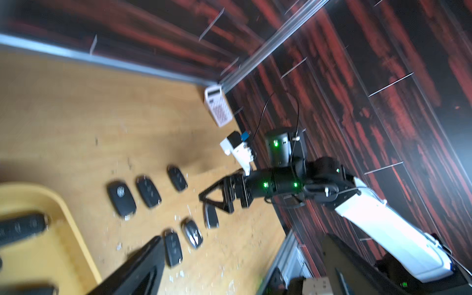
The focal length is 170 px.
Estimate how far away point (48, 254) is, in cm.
24.5
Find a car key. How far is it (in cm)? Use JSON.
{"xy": [176, 175], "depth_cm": 44.3}
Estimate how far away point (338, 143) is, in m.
0.617
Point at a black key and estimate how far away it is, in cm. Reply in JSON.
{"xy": [146, 187], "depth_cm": 37.5}
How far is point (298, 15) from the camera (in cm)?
59.9
